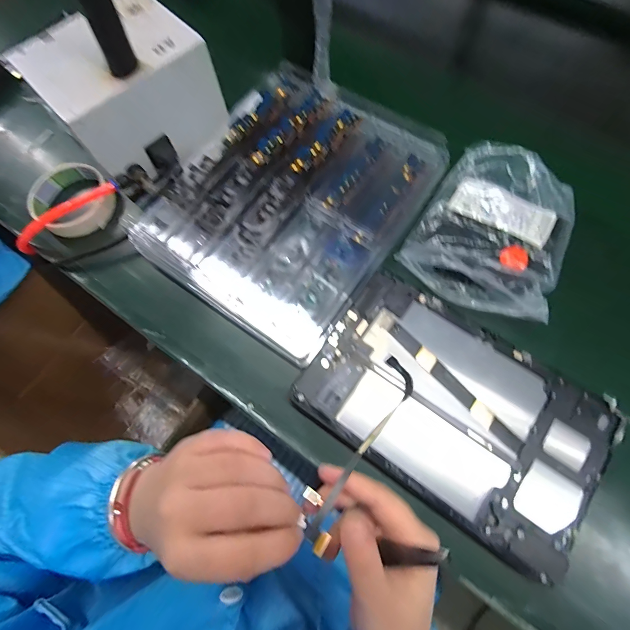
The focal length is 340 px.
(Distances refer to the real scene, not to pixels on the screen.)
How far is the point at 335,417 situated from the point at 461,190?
264mm

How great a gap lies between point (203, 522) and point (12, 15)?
0.883 meters

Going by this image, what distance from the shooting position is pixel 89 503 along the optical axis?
0.748ft

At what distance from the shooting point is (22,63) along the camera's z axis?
1.095 ft

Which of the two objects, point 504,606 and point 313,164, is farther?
point 313,164

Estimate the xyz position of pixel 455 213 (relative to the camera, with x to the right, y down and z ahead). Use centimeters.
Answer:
(14.4, -10.5, 35.1)

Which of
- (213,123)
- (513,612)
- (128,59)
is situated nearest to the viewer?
(513,612)

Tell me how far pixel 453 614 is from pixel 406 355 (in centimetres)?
92.1

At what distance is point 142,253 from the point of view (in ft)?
1.155

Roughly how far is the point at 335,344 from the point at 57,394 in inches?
31.76

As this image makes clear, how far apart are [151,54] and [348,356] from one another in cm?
33.6

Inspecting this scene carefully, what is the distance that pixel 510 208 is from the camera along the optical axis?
33.8cm

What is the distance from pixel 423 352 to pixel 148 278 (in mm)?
300

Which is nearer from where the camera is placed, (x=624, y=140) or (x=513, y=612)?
(x=513, y=612)

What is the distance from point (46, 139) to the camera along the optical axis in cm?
44.3

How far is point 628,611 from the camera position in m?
0.261

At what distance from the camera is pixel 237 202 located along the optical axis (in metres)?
0.343

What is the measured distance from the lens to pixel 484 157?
35.2 centimetres

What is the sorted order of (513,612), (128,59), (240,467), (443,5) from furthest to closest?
(443,5) > (128,59) > (513,612) > (240,467)

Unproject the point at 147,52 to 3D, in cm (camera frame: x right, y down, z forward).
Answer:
(-15.8, -24.8, 32.2)

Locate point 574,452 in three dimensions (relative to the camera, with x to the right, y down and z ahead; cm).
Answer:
(20.8, 11.0, 27.3)

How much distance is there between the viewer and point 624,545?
0.913 ft
